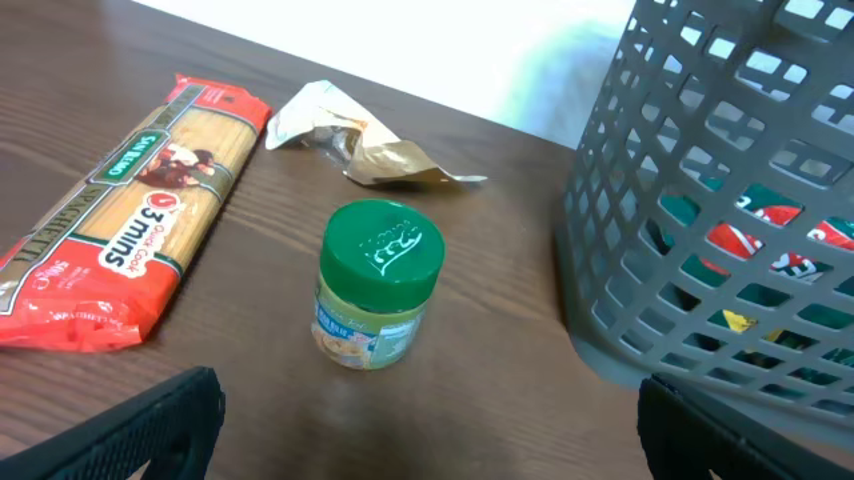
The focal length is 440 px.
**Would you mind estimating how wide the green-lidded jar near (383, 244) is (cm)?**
5.7 cm

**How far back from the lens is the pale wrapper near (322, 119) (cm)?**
40.6 cm

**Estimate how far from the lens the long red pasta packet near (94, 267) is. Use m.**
0.233 m

